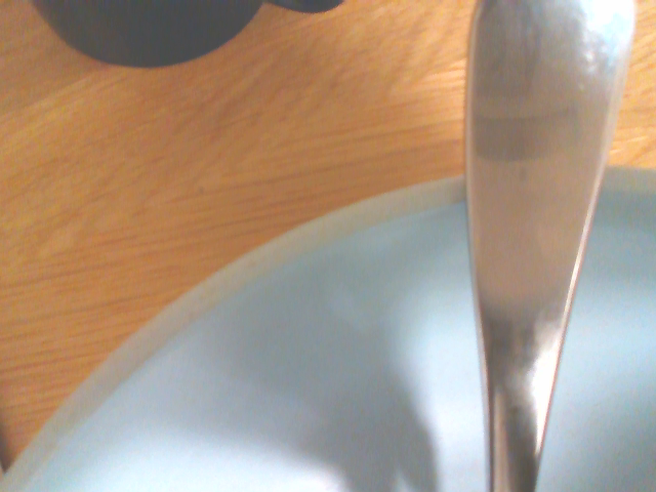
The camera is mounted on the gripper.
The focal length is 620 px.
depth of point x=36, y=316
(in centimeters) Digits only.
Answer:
21.4
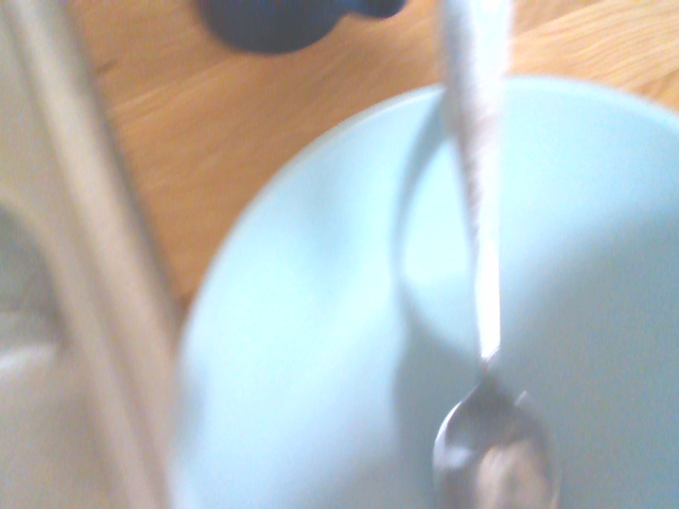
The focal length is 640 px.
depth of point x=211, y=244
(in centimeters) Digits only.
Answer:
31.9
